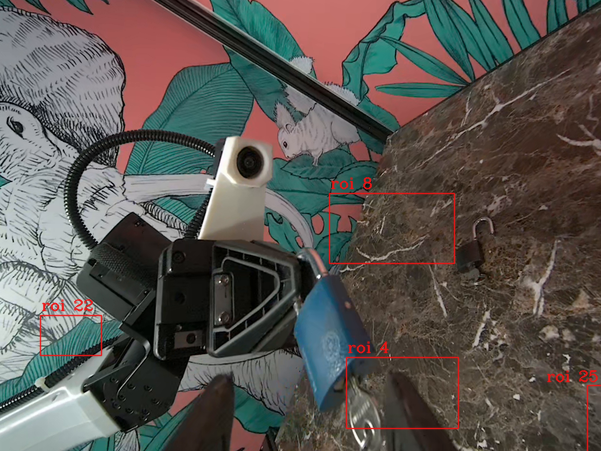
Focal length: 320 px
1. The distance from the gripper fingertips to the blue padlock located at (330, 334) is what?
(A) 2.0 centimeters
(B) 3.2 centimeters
(B) 3.2 centimeters
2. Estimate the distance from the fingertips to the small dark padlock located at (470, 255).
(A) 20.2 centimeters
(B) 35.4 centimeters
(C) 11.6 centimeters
(B) 35.4 centimeters
